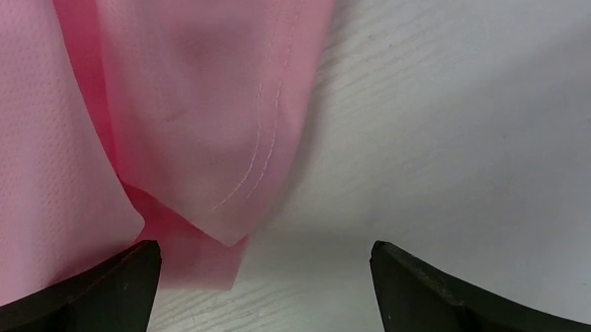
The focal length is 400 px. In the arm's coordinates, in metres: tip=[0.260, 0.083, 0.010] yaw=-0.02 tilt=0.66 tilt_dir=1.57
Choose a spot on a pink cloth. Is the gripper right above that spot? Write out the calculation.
Pink cloth: at (127, 90)
Where the gripper would land: (264, 242)
Error right in the image ≈ -0.041 m
Error up in the image ≈ 0.057 m
Image right, in the arm's axes = (cos(yaw), sin(yaw)) = (cos(-0.02), sin(-0.02)) = (1.000, -0.020)
Image up, in the arm's axes = (-sin(yaw), cos(yaw)) = (0.020, 1.000)
Move = error right × image right + error up × image up = -0.041 × (1.000, -0.020) + 0.057 × (0.020, 1.000) = (-0.040, 0.058) m
New position = tip + move = (0.260, 0.083) + (-0.040, 0.058) = (0.220, 0.141) m
Distance to move = √((-0.040)² + 0.058²) = 0.070 m
Lined up (within 0.02 m)? 0.070 ≥ 0.02, so no
